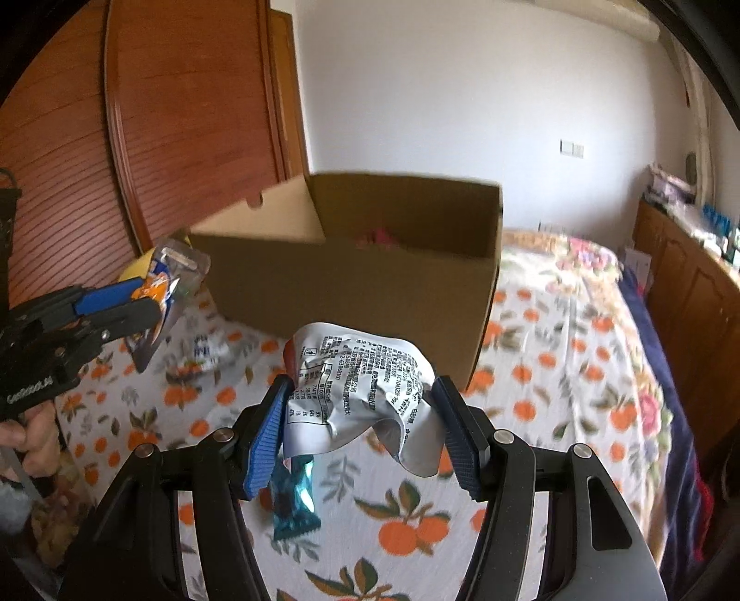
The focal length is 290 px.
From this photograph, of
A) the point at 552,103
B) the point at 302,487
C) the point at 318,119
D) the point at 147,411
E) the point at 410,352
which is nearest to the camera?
the point at 410,352

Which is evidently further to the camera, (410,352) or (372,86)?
(372,86)

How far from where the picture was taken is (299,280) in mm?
224

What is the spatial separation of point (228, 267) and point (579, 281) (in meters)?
1.036

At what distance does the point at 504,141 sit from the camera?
1.445 metres

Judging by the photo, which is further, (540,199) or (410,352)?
(540,199)

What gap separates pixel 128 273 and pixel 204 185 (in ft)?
1.397

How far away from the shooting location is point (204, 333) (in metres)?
0.317

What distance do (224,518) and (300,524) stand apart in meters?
0.128

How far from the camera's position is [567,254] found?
36.05 inches

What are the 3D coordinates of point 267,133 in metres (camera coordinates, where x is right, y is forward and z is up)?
(-0.400, 0.995, 0.725)

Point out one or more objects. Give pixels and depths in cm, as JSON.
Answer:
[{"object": "teal packet", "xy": [294, 499], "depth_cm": 14.8}, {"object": "orange-print cloth", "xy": [546, 370], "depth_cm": 22.9}, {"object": "crumpled silver packet", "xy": [361, 384], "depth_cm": 9.6}]

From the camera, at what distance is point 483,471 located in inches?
2.52

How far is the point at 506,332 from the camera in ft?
0.906

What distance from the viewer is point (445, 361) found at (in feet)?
0.689

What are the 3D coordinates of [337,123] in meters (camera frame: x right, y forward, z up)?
(-0.188, 1.832, 1.376)

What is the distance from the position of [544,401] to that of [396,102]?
2014 millimetres

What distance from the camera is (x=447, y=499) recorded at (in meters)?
0.154
